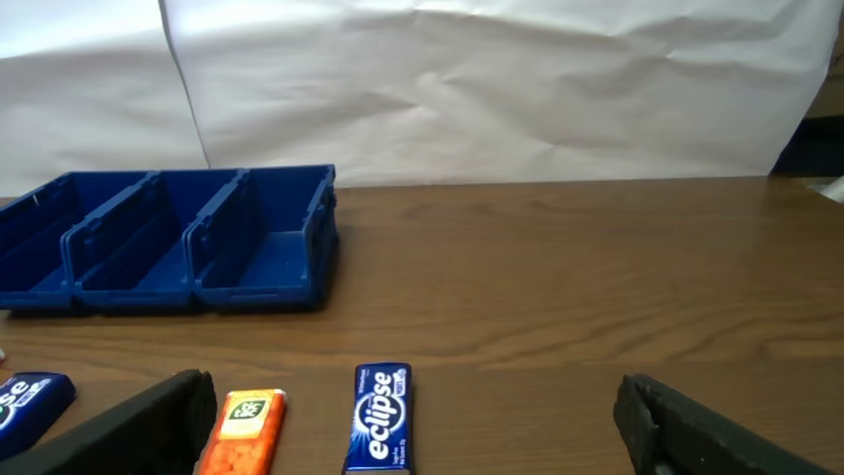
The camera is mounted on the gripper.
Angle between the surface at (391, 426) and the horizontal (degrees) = 10
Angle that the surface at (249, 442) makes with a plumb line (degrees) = 87
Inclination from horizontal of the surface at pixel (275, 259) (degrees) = 1
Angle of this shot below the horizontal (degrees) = 30
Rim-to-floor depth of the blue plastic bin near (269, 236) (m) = 0.079
